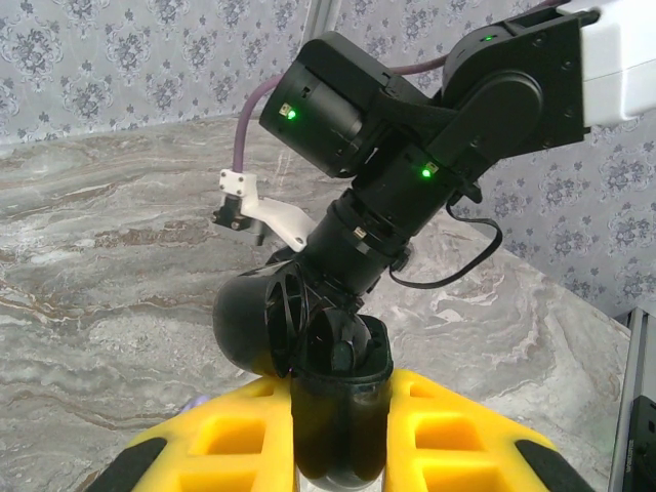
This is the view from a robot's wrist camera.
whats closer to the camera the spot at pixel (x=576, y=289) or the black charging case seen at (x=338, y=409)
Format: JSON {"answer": "black charging case seen at (x=338, y=409)"}
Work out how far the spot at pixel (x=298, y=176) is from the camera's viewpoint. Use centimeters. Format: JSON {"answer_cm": 62.3}
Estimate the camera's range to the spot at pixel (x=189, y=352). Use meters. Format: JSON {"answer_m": 0.342}
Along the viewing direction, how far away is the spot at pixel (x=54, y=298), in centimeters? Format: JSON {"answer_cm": 34.3}
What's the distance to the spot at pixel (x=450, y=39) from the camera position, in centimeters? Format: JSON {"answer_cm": 66.5}
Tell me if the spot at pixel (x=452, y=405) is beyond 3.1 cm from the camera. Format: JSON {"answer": true}
